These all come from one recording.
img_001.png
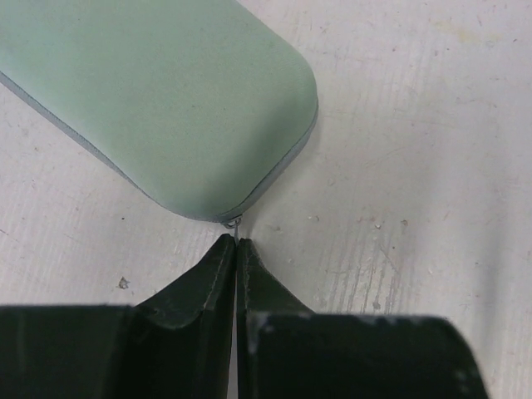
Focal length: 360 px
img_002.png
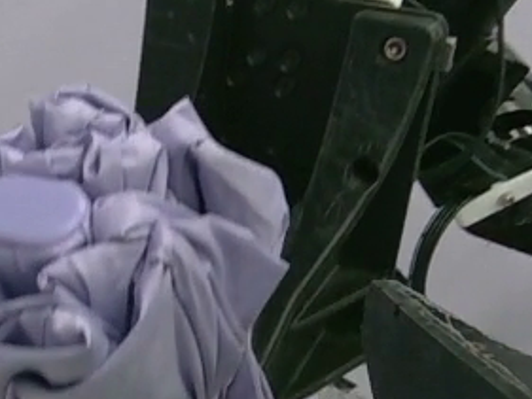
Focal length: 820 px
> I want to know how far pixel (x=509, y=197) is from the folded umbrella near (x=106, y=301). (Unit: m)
0.247 m
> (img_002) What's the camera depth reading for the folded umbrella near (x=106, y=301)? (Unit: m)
0.127 m
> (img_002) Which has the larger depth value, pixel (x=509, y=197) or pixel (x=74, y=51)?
Pixel (x=74, y=51)
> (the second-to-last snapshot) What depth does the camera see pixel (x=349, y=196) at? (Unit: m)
0.156 m
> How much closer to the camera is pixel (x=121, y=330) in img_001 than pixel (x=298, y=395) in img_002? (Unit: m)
0.194 m
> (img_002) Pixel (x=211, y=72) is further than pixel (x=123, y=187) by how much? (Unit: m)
0.102 m
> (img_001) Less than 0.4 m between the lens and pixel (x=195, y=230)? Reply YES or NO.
YES
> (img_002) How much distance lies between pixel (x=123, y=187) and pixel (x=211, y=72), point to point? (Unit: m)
0.108 m
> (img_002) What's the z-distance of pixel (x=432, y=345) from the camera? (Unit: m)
0.118 m
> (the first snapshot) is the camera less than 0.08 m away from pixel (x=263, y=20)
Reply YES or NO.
NO
